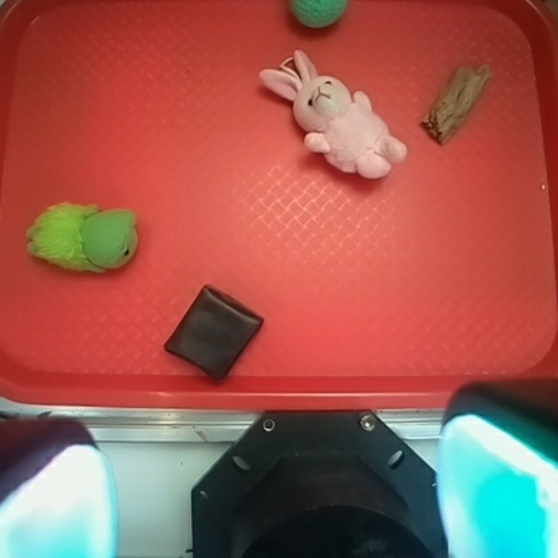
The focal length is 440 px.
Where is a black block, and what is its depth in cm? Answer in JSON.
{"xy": [213, 331], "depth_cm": 26.6}
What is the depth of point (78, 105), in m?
0.30
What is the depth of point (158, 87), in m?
0.30
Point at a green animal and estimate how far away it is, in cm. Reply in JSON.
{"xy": [84, 238], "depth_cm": 26.9}
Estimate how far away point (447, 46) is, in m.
0.31
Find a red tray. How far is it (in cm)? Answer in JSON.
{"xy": [462, 291], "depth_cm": 29.7}
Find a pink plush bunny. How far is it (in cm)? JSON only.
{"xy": [336, 118], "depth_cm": 27.8}
